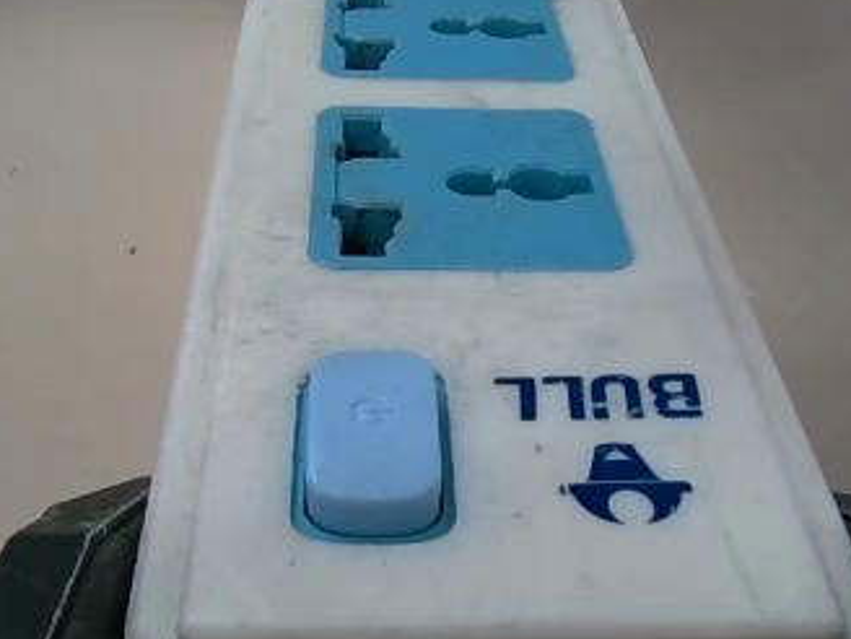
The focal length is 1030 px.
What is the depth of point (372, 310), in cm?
9.5
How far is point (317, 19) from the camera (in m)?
0.141
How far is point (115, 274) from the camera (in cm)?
15.3
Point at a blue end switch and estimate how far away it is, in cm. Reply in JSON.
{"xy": [369, 435], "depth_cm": 7.9}
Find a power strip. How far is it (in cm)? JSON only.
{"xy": [496, 544], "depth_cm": 7.6}
